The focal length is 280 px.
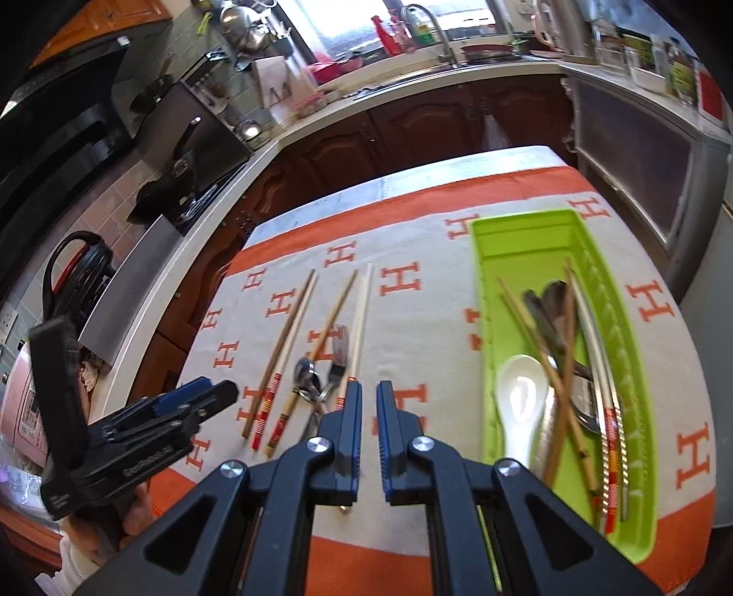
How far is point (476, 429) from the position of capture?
18.9 cm

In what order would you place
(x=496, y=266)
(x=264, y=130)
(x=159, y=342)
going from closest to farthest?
(x=496, y=266) < (x=159, y=342) < (x=264, y=130)

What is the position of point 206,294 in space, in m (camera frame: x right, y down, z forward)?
(-0.373, -0.051, 0.573)

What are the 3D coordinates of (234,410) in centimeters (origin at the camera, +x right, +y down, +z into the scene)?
(-16.2, 11.4, 30.0)

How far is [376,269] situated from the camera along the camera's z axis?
33.8 centimetres

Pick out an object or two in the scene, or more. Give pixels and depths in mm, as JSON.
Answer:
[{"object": "tray", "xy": [486, 330], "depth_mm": 182}, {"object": "cloth", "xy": [431, 294], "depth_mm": 282}, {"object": "white spoon", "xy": [520, 399], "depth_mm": 176}, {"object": "loose chopsticks", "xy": [293, 330], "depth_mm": 332}]

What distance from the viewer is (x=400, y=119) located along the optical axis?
2.567 ft

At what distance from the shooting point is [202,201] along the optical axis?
0.730 m

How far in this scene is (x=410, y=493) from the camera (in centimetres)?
6.6

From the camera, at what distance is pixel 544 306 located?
19.3 cm

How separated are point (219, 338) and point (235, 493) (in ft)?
1.317

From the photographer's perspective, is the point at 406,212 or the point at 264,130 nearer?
the point at 406,212

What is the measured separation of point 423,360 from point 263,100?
3.828ft

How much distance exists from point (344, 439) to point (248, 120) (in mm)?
1308

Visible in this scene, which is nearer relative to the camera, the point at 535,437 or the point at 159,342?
the point at 535,437

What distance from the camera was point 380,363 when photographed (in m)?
0.259

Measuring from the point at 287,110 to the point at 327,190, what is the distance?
1.620ft

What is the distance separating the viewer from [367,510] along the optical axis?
18.2 centimetres
